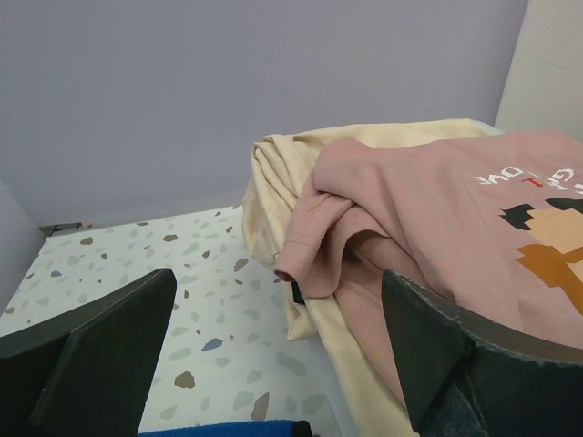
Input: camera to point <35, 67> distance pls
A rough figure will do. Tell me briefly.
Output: 0.39m or so.
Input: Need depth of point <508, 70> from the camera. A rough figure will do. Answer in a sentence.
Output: I'd estimate 0.48m.
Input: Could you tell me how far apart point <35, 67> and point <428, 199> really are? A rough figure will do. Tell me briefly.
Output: Roughly 0.44m in a straight line.
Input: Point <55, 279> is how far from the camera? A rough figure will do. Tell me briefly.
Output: About 0.42m from the camera.
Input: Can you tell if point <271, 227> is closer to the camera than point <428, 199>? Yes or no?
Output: No
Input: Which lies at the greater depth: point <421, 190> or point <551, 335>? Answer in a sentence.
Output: Point <421, 190> lies farther out.
